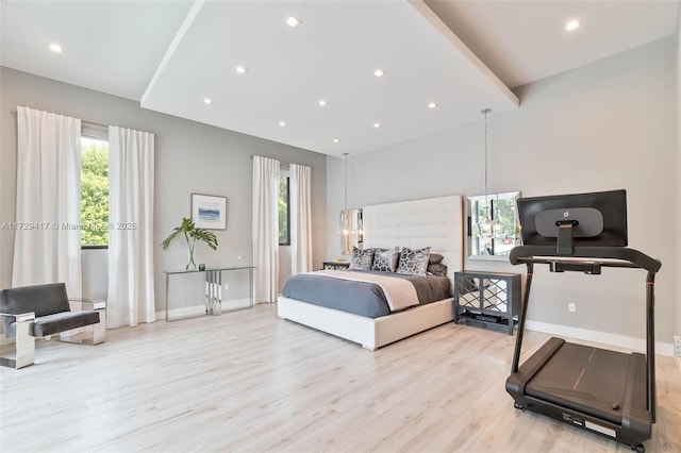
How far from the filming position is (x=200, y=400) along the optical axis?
2449mm

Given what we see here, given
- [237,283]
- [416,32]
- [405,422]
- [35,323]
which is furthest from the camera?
[237,283]

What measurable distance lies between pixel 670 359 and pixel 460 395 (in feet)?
8.14

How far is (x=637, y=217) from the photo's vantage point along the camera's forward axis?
3.52 metres

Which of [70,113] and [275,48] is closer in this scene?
[275,48]

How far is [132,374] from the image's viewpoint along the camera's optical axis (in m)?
2.92

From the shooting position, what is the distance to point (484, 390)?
2.56 meters

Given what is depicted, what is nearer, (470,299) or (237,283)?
(470,299)

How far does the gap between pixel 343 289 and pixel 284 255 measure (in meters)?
3.01

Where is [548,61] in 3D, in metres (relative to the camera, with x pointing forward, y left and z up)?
(3.78, -2.49, 1.98)

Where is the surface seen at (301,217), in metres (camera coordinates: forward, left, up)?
(6.79, 0.84, 0.19)

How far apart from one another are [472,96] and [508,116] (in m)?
0.95

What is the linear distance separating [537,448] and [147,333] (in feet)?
14.6

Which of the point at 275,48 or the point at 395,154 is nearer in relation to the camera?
the point at 275,48

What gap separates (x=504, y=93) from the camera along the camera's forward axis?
155 inches

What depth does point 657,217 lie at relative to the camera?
11.2 ft

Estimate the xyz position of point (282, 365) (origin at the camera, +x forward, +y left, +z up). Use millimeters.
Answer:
(3117, 574, -1373)

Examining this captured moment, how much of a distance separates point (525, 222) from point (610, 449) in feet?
4.75

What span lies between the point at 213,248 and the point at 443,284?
386cm

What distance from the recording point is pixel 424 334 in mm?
4090

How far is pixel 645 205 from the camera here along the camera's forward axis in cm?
349

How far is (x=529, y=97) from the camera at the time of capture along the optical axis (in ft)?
14.2

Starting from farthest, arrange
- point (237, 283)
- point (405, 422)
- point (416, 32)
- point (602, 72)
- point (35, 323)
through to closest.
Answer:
1. point (237, 283)
2. point (602, 72)
3. point (35, 323)
4. point (416, 32)
5. point (405, 422)
